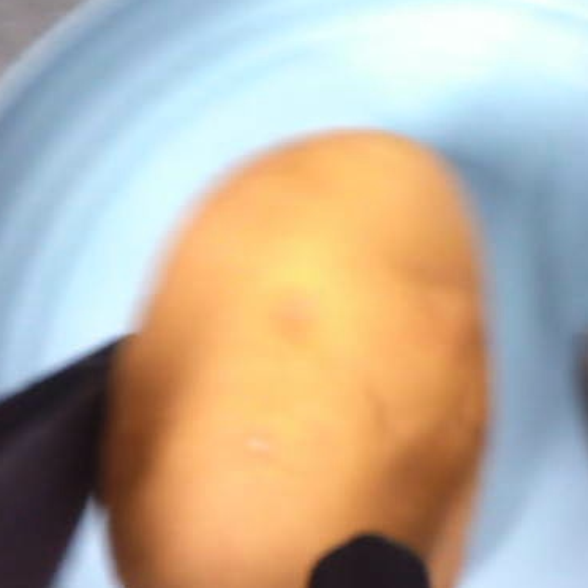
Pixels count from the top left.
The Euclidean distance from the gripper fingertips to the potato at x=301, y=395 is 1.8in.
